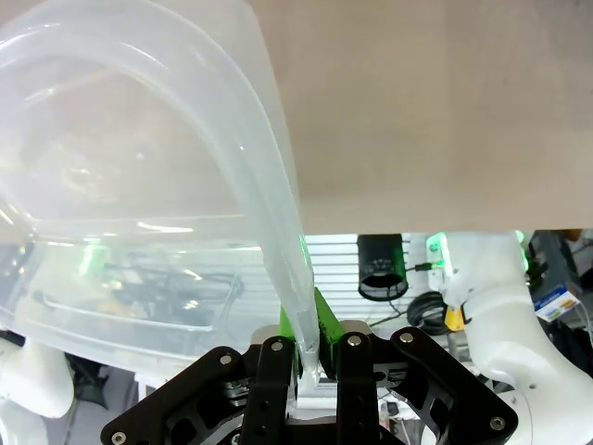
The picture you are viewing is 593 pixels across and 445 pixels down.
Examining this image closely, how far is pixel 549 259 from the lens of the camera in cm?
125.6

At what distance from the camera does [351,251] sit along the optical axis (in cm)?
60.2

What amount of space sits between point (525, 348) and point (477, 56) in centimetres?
33.8

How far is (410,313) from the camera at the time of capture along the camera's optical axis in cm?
70.1

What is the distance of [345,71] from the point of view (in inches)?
9.25

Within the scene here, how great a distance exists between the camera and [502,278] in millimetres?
404

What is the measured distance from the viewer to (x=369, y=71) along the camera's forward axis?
0.764 feet

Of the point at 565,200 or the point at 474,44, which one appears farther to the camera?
the point at 565,200

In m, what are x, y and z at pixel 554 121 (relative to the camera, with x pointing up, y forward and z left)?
(0.098, 0.232, -0.236)

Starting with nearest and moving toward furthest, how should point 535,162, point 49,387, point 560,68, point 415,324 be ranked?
point 560,68
point 535,162
point 49,387
point 415,324

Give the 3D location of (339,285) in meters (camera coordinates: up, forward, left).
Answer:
(-0.114, 0.676, -0.087)

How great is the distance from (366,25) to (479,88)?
0.344 ft

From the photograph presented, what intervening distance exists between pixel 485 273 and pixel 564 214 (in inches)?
5.79

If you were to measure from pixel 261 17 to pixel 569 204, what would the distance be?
37.0 centimetres

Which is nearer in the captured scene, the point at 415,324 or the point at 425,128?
the point at 425,128

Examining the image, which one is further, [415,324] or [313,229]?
[415,324]

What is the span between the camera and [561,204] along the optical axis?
29.7 centimetres

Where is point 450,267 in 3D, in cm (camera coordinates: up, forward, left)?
(-5.9, 48.1, -23.7)

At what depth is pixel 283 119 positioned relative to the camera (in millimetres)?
264

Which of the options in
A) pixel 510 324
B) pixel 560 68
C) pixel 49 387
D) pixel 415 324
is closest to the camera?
pixel 560 68

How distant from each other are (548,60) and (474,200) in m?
0.161

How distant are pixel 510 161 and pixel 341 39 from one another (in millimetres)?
194

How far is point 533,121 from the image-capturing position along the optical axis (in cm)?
23.8
